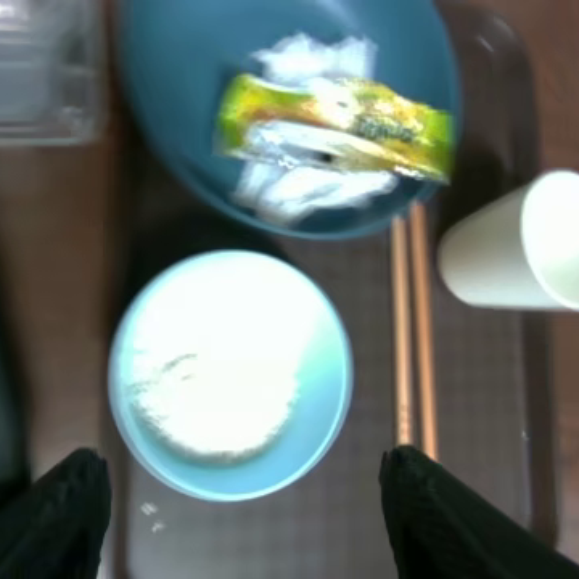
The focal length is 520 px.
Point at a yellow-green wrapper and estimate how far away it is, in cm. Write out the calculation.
Pixel: (349, 105)
Endpoints: (221, 108), (453, 136)
Size in pixels = sqrt((453 - 221)**2 + (136 - 108)**2) = 234 px
True size ~ 13.2 cm
Depth = focal length * true size / size in pixels = 520 * 13.2 / 234 = 29.3 cm
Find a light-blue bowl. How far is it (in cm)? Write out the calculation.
Pixel: (198, 279)
Endpoints: (230, 251), (230, 500)
Size in pixels = 500 - 251 = 249 px
True size ~ 12.0 cm
Depth = focal length * true size / size in pixels = 520 * 12.0 / 249 = 25.1 cm
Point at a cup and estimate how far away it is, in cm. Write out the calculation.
Pixel: (528, 267)
Endpoints: (533, 180), (533, 307)
Size in pixels = 307 - 180 = 127 px
True size ~ 7.1 cm
Depth = focal length * true size / size in pixels = 520 * 7.1 / 127 = 29.1 cm
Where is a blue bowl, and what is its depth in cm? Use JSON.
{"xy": [192, 41], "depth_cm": 30.7}
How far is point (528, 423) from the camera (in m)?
0.358
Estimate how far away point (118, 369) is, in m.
0.241
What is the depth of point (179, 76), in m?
0.303
